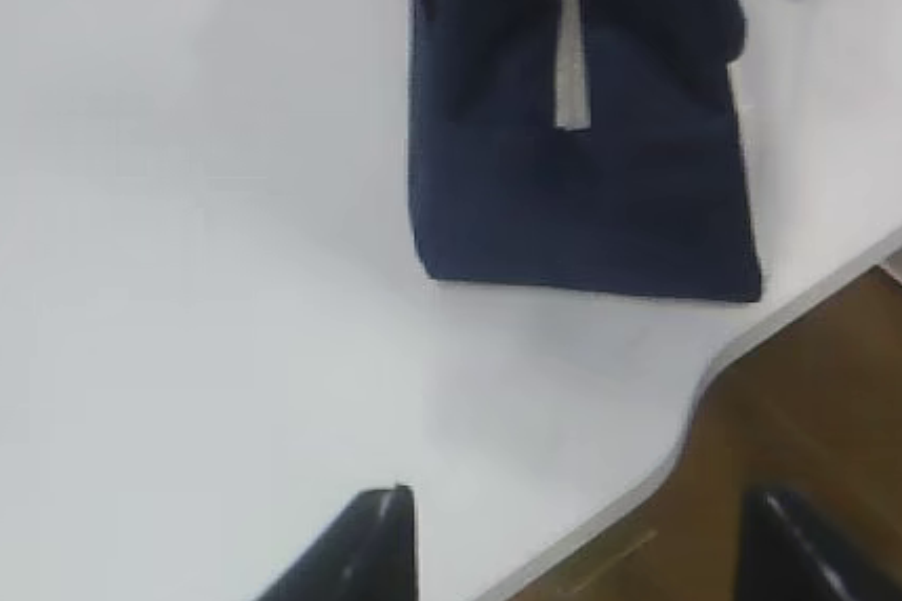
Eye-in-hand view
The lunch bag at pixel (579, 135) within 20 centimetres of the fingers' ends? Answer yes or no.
no
